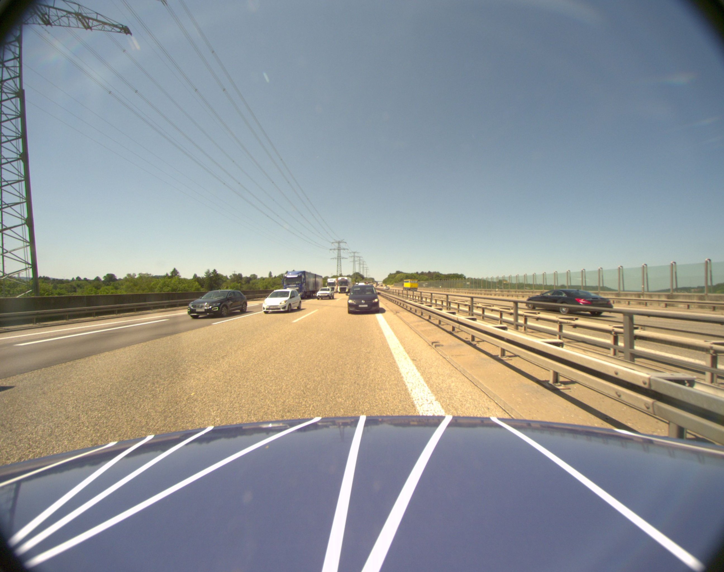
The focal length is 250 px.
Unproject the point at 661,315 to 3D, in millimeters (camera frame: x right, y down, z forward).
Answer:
(11300, 1023, 9658)

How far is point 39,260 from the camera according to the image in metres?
30.7

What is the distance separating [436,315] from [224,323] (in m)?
10.3

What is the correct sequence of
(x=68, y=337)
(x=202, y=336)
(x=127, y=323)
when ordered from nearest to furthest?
(x=202, y=336), (x=68, y=337), (x=127, y=323)

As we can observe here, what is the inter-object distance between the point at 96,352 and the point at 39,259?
3962 cm

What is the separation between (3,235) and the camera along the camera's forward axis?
29.7 meters

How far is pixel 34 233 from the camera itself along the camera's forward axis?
30304mm

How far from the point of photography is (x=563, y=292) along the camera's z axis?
100 feet

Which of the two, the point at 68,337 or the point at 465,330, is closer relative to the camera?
the point at 465,330

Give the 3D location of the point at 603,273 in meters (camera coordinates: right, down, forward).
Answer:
(24.12, -1.50, 25.55)

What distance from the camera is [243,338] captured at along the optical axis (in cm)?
863

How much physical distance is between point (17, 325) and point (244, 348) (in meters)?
14.1

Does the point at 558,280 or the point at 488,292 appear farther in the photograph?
the point at 488,292

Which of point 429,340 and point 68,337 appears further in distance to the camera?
point 68,337

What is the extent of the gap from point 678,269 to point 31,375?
34.2 m

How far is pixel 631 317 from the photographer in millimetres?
10570

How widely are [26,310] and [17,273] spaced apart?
26.9m

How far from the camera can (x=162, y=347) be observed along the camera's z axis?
303 inches

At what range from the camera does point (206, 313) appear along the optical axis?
13.5 meters

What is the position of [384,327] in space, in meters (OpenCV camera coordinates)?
(0.81, 1.51, 9.90)

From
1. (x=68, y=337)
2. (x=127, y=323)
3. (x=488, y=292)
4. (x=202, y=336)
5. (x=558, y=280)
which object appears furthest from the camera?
(x=488, y=292)

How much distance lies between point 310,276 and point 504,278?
32.6 m

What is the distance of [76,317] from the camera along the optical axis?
14.7 meters
